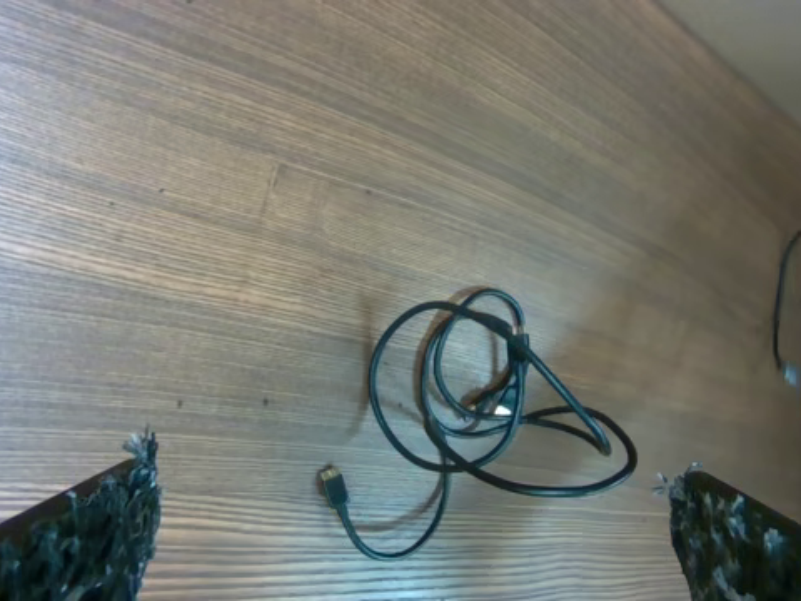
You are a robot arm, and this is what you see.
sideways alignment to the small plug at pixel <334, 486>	left by 6 centimetres
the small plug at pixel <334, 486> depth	39 centimetres
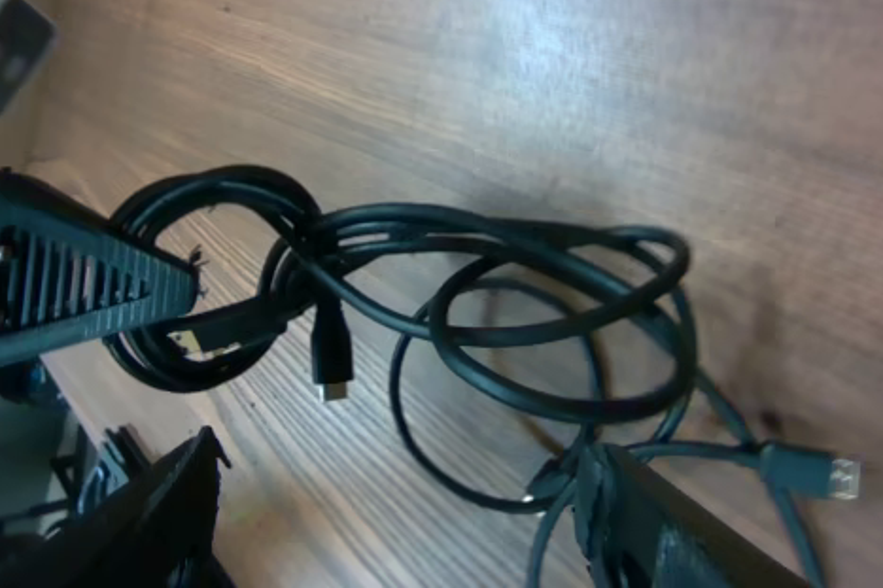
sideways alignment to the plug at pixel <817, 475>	right by 14 centimetres
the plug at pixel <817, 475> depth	20 centimetres
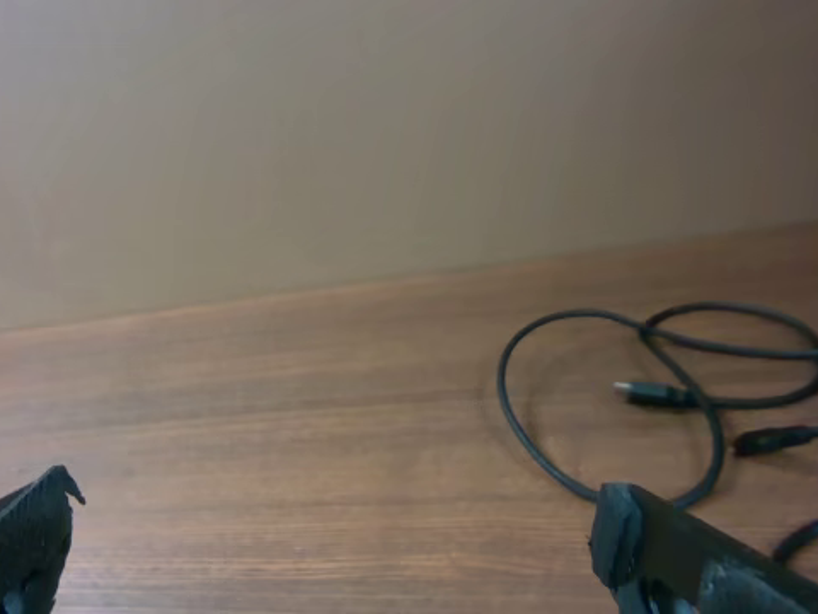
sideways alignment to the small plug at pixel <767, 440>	right by 24 centimetres
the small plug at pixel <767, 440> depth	31 centimetres
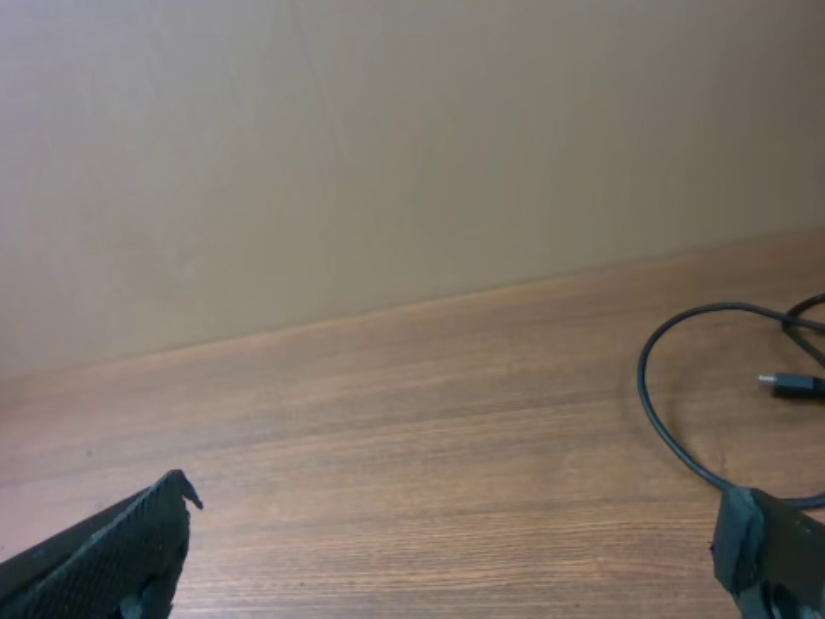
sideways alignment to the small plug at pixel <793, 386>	right by 21 centimetres
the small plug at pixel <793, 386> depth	35 centimetres
